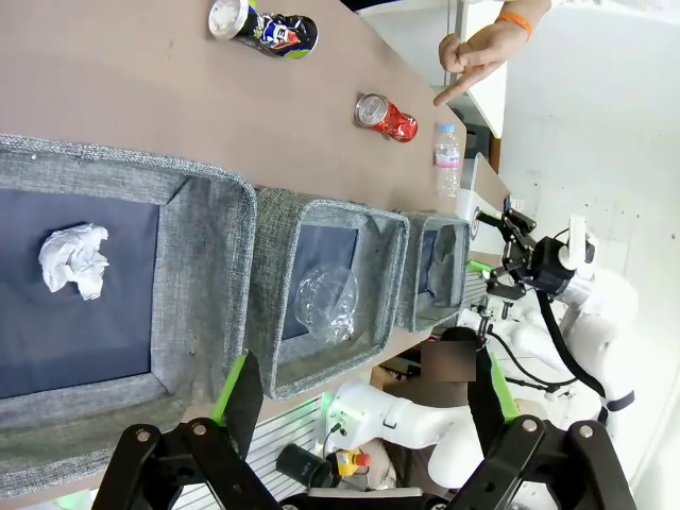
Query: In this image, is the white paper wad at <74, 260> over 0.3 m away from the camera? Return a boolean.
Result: false
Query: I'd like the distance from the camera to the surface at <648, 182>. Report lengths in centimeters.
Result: around 247.5 cm
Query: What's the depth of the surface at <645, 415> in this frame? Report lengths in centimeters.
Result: around 246.6 cm
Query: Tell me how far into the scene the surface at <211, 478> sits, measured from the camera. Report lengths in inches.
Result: around 3.0 in
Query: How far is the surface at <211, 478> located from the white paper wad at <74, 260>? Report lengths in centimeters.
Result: around 22.8 cm
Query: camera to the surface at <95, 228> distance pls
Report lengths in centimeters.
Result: around 24.9 cm
